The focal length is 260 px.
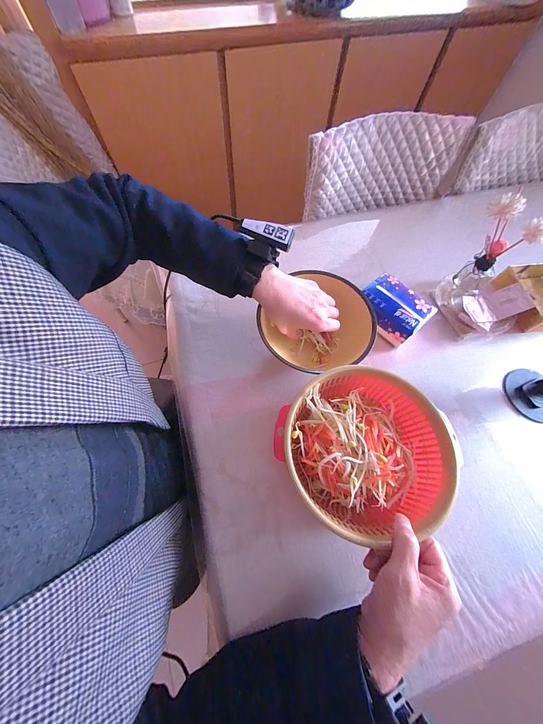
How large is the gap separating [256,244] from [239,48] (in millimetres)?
1009

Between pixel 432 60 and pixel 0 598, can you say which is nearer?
pixel 0 598

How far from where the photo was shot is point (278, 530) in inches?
14.05

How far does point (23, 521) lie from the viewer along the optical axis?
0.522 feet

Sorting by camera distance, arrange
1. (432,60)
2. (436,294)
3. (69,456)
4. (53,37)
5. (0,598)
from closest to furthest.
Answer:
(0,598) < (69,456) < (436,294) < (53,37) < (432,60)

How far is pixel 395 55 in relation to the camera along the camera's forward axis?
38.75 inches

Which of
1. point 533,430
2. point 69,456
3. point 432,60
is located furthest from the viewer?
point 432,60

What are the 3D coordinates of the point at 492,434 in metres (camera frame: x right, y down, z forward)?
(0.360, 0.119, 0.428)

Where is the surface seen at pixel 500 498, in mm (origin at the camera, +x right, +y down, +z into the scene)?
(336, 202, 386)

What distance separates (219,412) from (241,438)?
54 millimetres

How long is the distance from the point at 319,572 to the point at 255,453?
16.8cm

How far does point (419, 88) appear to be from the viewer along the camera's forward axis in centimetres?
107.2

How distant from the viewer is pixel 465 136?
62.2 centimetres

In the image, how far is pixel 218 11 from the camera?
897 millimetres

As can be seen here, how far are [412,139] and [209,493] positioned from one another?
0.867m

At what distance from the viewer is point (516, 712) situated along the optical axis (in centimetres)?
94.4

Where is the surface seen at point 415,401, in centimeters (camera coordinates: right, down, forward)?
(20.1, 5.6, 36.5)

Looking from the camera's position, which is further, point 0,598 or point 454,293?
point 454,293

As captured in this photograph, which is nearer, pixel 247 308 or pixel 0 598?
pixel 0 598

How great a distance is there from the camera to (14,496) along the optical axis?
16.0 cm

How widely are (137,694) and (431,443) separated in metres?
0.393

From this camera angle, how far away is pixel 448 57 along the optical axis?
1.146 metres

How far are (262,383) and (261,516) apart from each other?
0.643 ft
